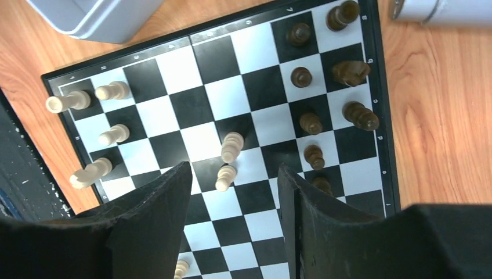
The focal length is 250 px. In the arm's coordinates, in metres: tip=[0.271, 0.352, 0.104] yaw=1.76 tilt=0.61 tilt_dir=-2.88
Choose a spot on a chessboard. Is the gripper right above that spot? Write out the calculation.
Chessboard: pixel (174, 64)
Where the gripper would land: (239, 147)
Error right in the image ≈ -0.055 m
Error up in the image ≈ 0.063 m
Image right, in the arm's axes = (cos(yaw), sin(yaw)) = (cos(1.76), sin(1.76)) = (-0.188, 0.982)
Image up, in the arm's axes = (-sin(yaw), cos(yaw)) = (-0.982, -0.188)
Move = error right · image right + error up · image up = -0.055 · (-0.188, 0.982) + 0.063 · (-0.982, -0.188) = (-0.052, -0.066) m
New position = tip + move = (0.271, 0.352) + (-0.052, -0.066) = (0.219, 0.286) m
Distance to move = √((-0.052)² + (-0.066)²) = 0.084 m
Lined up (within 0.02 m)? 0.084 ≥ 0.02, so no
